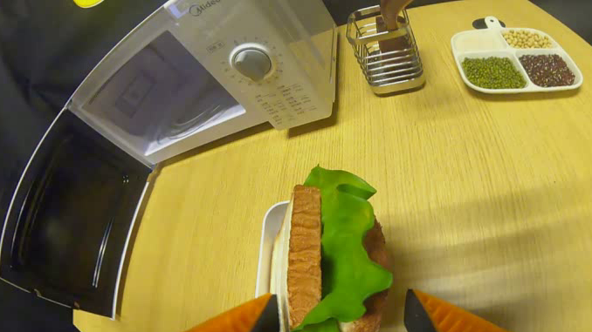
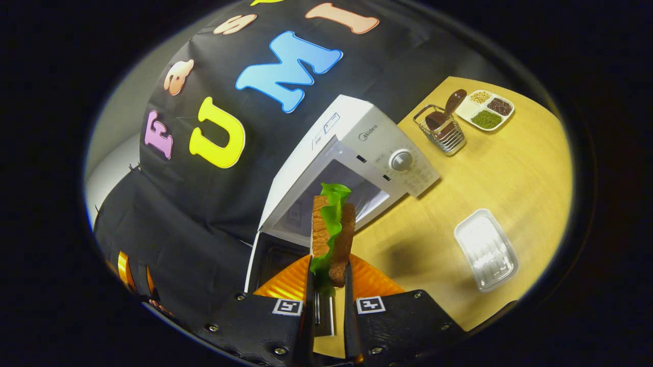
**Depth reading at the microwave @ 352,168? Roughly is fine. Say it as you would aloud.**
three hundred five millimetres

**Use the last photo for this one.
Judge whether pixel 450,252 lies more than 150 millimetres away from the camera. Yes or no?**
yes

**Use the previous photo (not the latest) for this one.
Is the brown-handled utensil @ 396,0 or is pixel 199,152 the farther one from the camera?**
pixel 199,152

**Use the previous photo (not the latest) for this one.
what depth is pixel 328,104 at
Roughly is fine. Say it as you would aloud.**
three hundred twenty-two millimetres

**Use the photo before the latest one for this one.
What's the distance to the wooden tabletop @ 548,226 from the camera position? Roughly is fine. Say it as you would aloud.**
one hundred fifty-three millimetres

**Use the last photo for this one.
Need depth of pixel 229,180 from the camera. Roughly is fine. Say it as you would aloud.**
six hundred fifty-nine millimetres

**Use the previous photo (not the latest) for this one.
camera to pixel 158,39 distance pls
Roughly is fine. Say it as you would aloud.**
two hundred seventy-eight millimetres

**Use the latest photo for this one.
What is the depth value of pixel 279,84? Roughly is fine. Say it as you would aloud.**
four hundred sixty-three millimetres

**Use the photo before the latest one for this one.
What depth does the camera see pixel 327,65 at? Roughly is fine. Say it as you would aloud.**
three hundred fifty millimetres

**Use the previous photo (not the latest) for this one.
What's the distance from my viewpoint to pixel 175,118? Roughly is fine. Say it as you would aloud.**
four hundred ninety-seven millimetres

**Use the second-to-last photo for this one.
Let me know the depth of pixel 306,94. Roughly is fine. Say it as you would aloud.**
three hundred three millimetres

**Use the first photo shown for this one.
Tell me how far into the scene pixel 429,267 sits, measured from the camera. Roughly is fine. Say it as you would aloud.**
one hundred ninety-seven millimetres

